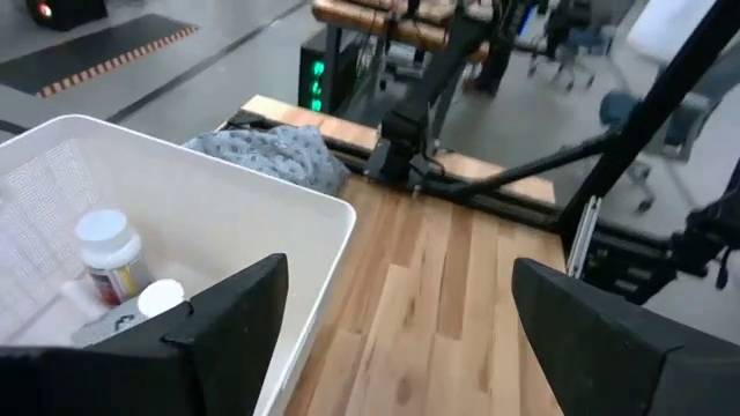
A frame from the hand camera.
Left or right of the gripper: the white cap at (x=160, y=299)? left
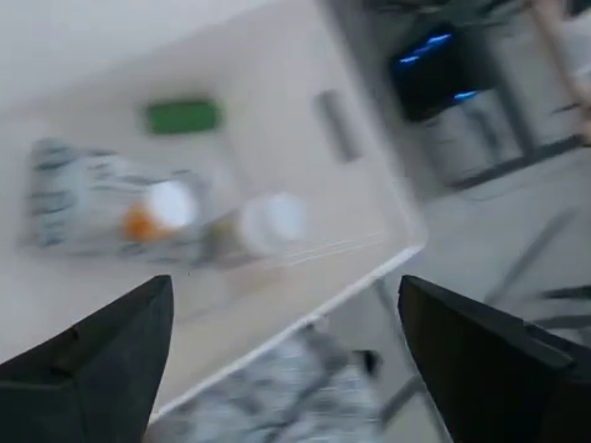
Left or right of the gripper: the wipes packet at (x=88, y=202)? left
